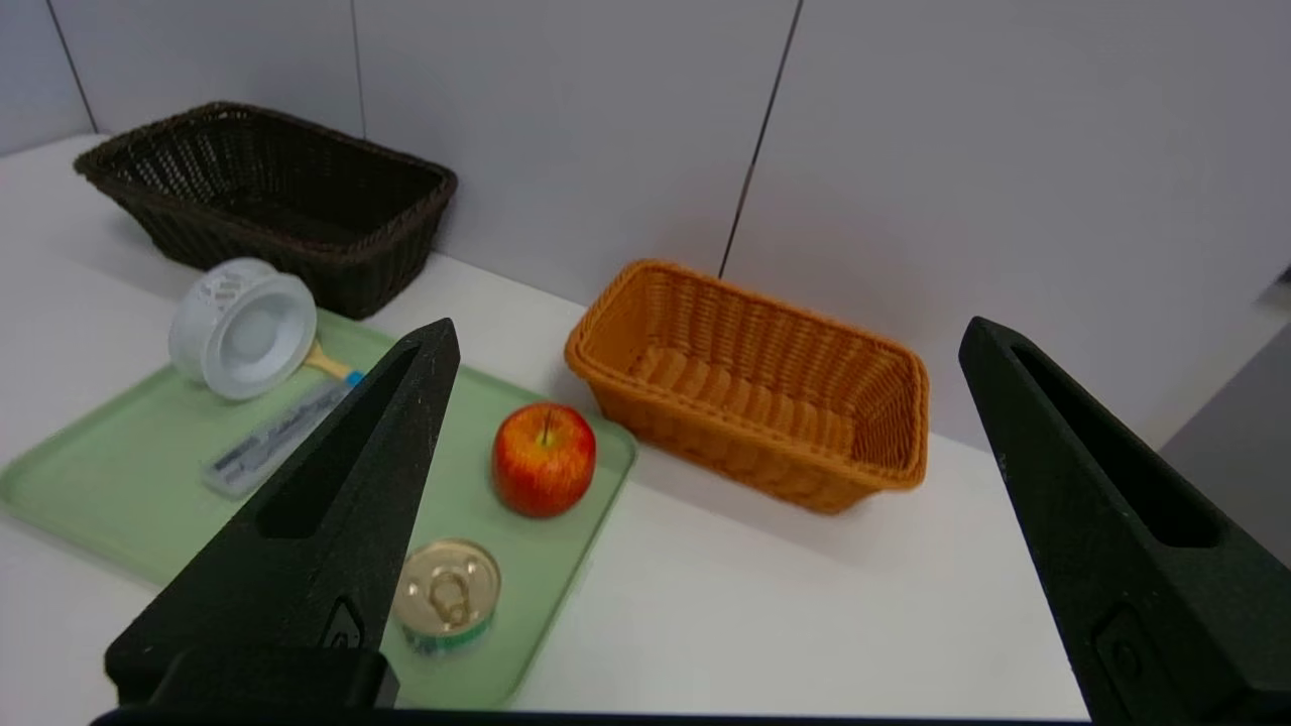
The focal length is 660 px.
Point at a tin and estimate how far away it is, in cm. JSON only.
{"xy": [450, 578], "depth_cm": 40.6}
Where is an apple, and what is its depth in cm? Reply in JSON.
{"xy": [545, 445], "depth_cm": 45.9}
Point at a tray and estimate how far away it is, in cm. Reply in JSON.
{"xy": [105, 487], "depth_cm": 44.7}
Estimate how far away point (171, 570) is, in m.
0.412
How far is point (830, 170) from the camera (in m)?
0.544
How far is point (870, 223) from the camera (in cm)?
56.1
